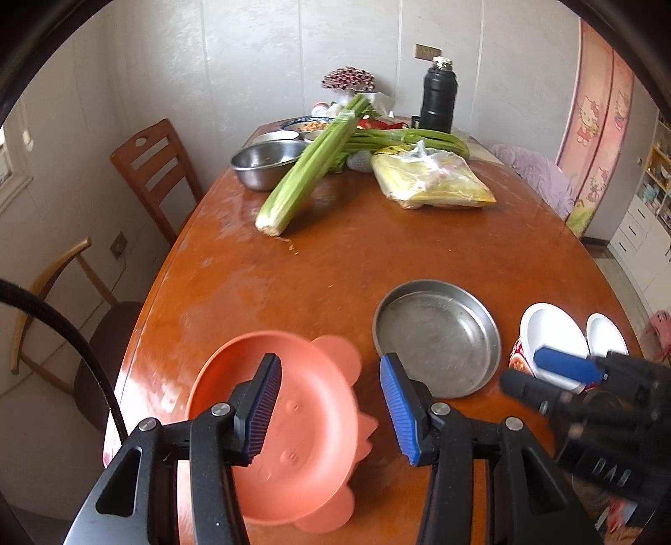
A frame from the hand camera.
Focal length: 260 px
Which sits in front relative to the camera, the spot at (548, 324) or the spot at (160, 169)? The spot at (548, 324)
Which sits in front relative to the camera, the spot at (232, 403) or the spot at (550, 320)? The spot at (232, 403)
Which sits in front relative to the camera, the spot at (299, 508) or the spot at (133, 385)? The spot at (299, 508)
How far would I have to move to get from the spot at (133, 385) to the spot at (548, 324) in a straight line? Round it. About 48 cm
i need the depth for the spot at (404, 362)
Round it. About 24 cm
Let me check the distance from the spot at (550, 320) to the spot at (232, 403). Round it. About 31 cm
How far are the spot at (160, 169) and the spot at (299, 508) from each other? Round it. About 115 cm
